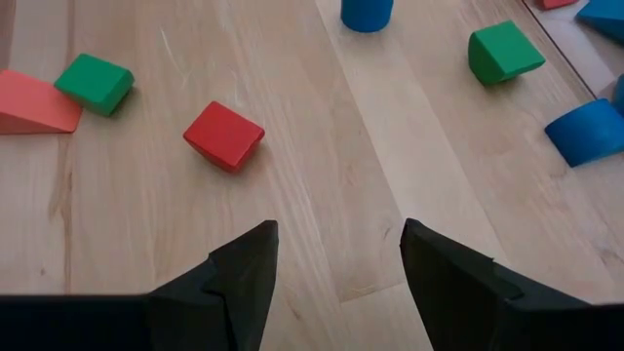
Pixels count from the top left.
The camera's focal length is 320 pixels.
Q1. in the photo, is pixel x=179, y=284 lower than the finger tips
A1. yep

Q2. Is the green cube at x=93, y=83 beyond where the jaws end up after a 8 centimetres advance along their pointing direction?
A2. yep

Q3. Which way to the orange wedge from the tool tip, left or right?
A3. left

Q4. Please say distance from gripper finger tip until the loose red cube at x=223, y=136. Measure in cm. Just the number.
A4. 10.5

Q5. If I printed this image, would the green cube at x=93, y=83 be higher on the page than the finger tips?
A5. yep

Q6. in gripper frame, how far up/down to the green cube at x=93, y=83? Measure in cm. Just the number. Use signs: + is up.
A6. 4.2

